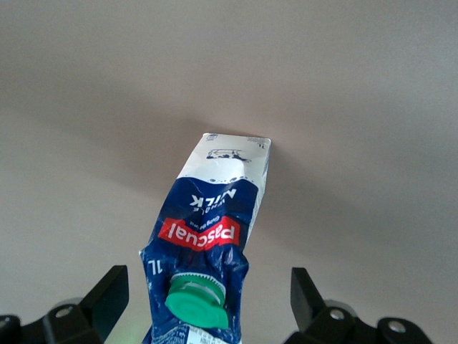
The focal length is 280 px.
Give your best guess for how wide the green cap at (195, 300) is. Report lengths in m. A rough figure will do. Number only.
Answer:
0.03
